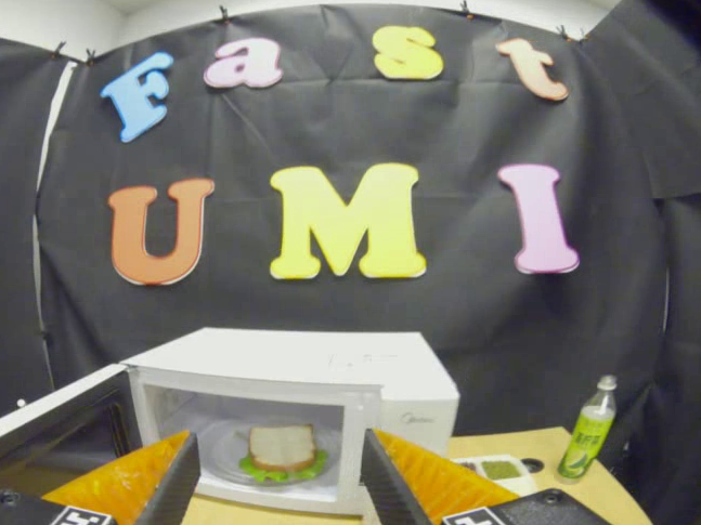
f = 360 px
Checking: how far is the microwave oven near (x=399, y=404) from my camera right now (m)? Tell me briefly.

Somewhere near 0.325 m.

Please estimate how far the spot at (x=386, y=97) lies from the microwave oven near (x=399, y=404). I need it in m. Tell me briefly.

Around 0.783 m, point to point.

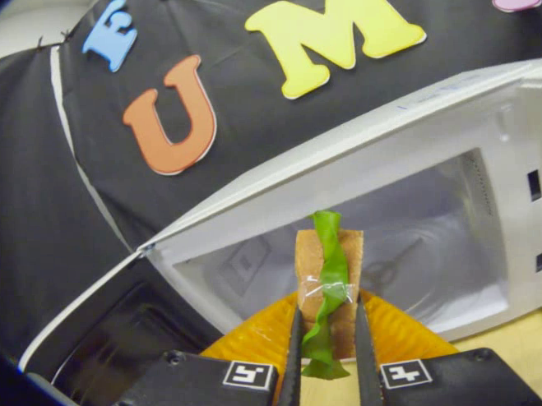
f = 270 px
Checking: how far is the spot at (x=394, y=352) from my camera right now (m)? Tell me briefly.

Somewhere near 0.074 m.

Please estimate how far the spot at (x=394, y=352) lies from the sandwich near (x=329, y=283). I need it in m. Tell me briefly.

Around 0.054 m, point to point.

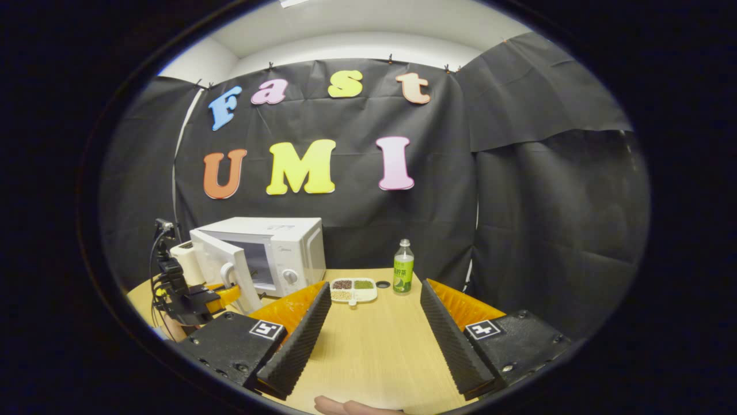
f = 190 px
Checking: how far is the spot at (x=467, y=166) from my camera right now (m)? Tell me briefly.

Somewhere near 0.755 m.

Please estimate how far the spot at (x=373, y=146) lies from the glossy microwave near (x=282, y=247). I need it in m. Tell me briefly.

Around 0.601 m, point to point.

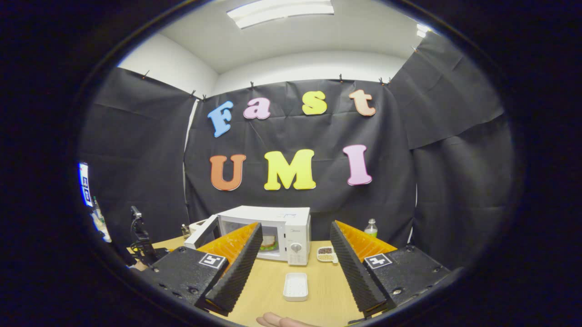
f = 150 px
Checking: how far is the spot at (x=197, y=192) from my camera right now (m)? Tell me briefly.

Somewhere near 0.925 m.

Please estimate how far the spot at (x=269, y=262) lies from the spot at (x=197, y=192). I need it in m. Tell me briefly.

Around 0.799 m, point to point.

